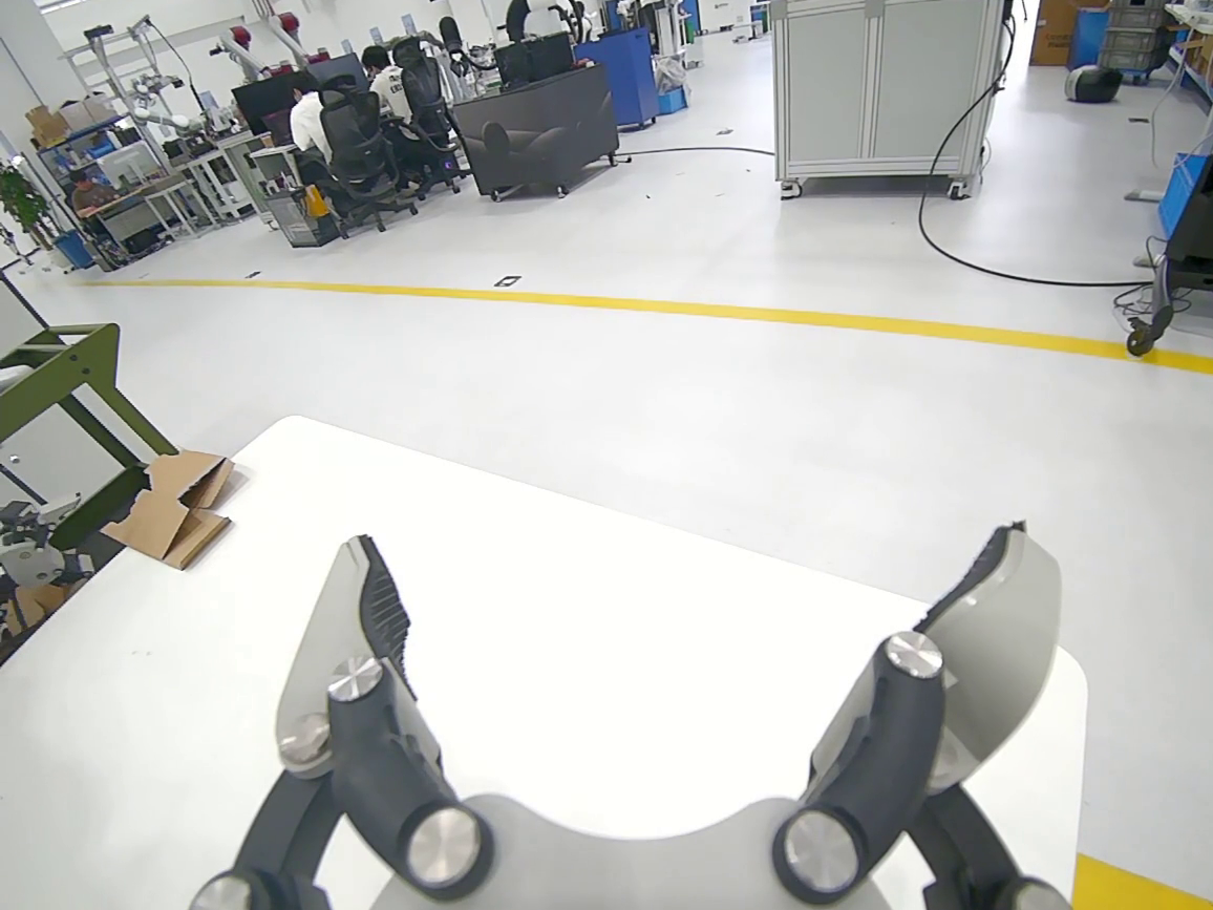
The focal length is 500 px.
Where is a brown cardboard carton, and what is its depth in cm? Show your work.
Pixel: (170, 523)
Edge pixels: (145, 553), (216, 455)
Span in pixels = sqrt((216 - 145)^2 + (553 - 455)^2) = 121 px
Actual span ≈ 14.9 cm
Distance from the camera = focal length * actual span / span in pixels = 500 * 14.9 / 121 = 61.6 cm
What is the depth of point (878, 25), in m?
1.989
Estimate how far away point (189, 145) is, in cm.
259.3
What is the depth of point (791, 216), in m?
2.473
